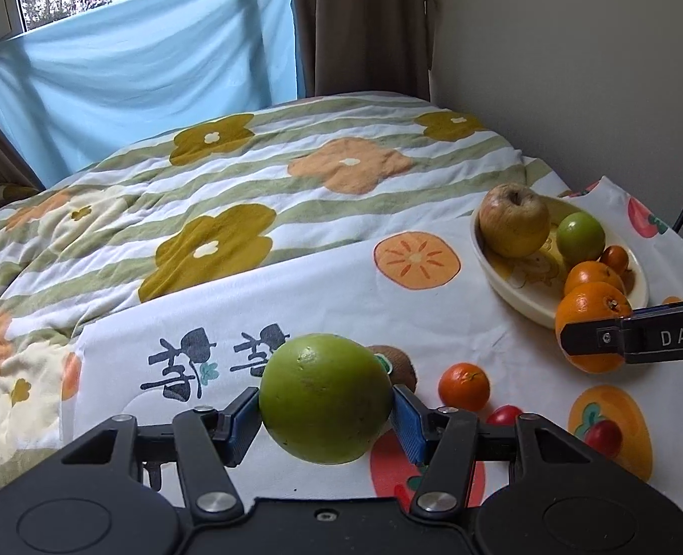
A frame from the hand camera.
Query: Tell me the distance between the spot at pixel <241, 475> and the spot at pixel <378, 11>. I need it in centimeters. Leave out the unit.
Result: 155.3
Query: How far off is the spot at pixel <538, 285> from whoever took this picture? I need it in centimeters. Leave out the unit.
Result: 32.1
Query: Length of the straight line joining the spot at pixel <538, 285> and the spot at pixel <300, 465>? I need it in centimeters. Leave out the unit.
Result: 26.4
